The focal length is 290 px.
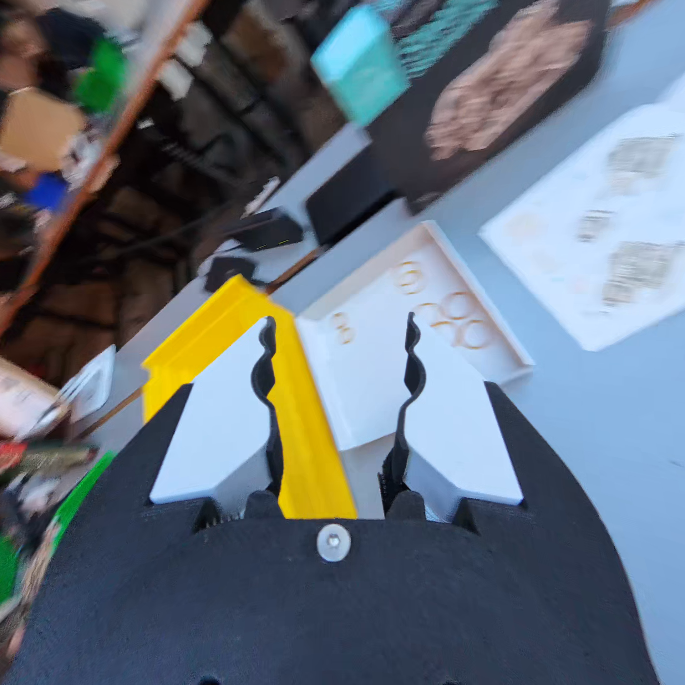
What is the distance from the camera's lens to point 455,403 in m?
0.083

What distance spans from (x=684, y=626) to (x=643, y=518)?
0.186ft

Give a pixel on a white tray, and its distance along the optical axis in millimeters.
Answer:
(371, 364), 325 millimeters

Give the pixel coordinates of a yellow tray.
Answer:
(237, 319)

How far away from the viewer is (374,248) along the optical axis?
1.172ft

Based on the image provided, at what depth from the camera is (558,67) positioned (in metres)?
0.233

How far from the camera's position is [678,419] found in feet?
0.626

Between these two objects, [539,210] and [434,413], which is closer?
[434,413]

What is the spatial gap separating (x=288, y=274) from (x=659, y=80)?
41.0 centimetres

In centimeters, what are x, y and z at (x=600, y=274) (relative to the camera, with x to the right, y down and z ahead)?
(20.4, -5.3, 22.7)

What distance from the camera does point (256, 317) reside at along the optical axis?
31.9cm

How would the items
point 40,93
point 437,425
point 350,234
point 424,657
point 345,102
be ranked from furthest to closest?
point 40,93 > point 350,234 > point 345,102 > point 437,425 > point 424,657

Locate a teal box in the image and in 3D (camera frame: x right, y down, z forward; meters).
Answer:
(361, 63), at (0.012, -0.183, 0.188)

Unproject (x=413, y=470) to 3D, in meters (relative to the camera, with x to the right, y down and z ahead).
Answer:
(0.017, 0.031, 0.070)

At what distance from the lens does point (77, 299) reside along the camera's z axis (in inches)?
109.99

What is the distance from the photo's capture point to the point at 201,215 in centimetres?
218.6

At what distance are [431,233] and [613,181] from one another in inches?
5.63

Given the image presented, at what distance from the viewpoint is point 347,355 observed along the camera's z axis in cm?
34.6

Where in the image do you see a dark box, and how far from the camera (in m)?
[500,111], 0.252 m

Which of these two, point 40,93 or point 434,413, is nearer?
point 434,413

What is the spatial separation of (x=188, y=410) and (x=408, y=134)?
27.0 centimetres
